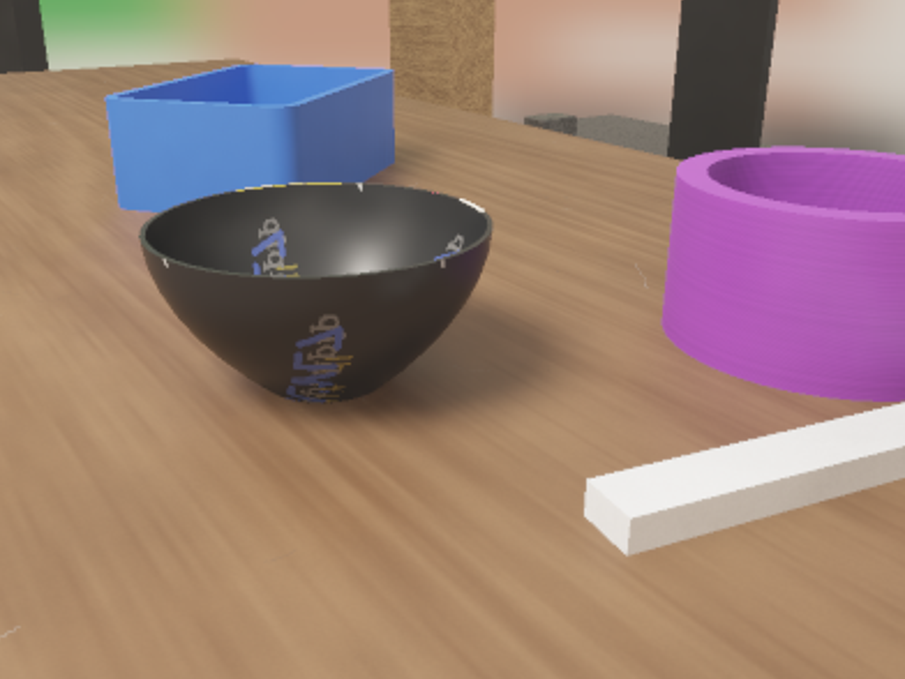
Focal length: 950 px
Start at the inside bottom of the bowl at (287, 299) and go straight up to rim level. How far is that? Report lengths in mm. 41
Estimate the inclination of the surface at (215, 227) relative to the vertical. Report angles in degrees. 17
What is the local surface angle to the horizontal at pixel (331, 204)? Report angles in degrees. 78
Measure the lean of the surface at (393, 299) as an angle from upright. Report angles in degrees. 14
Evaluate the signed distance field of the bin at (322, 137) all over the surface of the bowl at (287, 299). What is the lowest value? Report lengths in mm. 116
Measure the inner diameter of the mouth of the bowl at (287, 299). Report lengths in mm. 87
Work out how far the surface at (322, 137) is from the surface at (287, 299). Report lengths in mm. 230
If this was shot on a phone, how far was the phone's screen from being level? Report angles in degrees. 67
